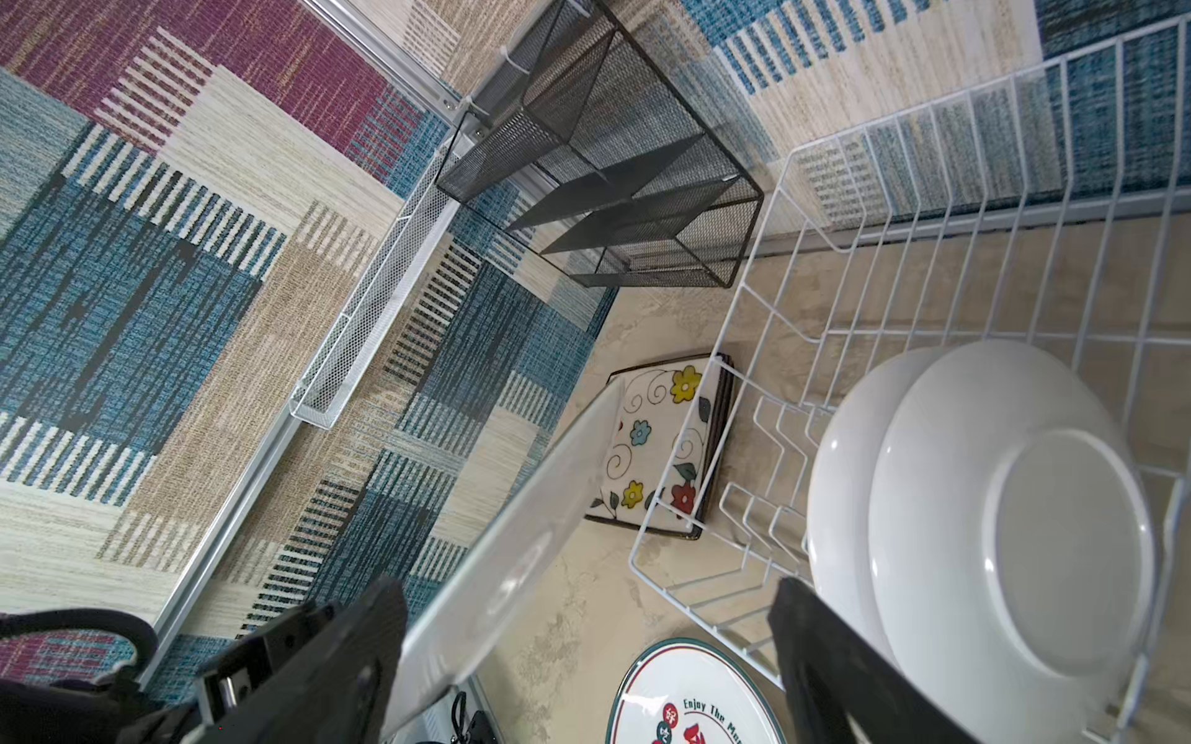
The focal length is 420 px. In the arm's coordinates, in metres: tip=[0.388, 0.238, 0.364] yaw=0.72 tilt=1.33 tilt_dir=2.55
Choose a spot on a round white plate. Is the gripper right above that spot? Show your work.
Round white plate: at (688, 699)
Where the gripper would land: (979, 731)
Error right in the image ≈ -0.220 m
Error up in the image ≈ 0.033 m
Image right, in the arm's axes = (cos(yaw), sin(yaw)) = (cos(0.72), sin(0.72)) = (0.752, 0.659)
Image up, in the arm's axes = (-sin(yaw), cos(yaw)) = (-0.659, 0.752)
Move = error right * image right + error up * image up = -0.220 * (0.752, 0.659) + 0.033 * (-0.659, 0.752) = (-0.187, -0.120) m
Goal = tip + move = (0.388, 0.238) + (-0.187, -0.120) = (0.201, 0.118) m
Distance to move = sqrt((-0.187)^2 + (-0.120)^2) = 0.222 m
Lined up (within 0.02 m)? 0.222 >= 0.02, so no
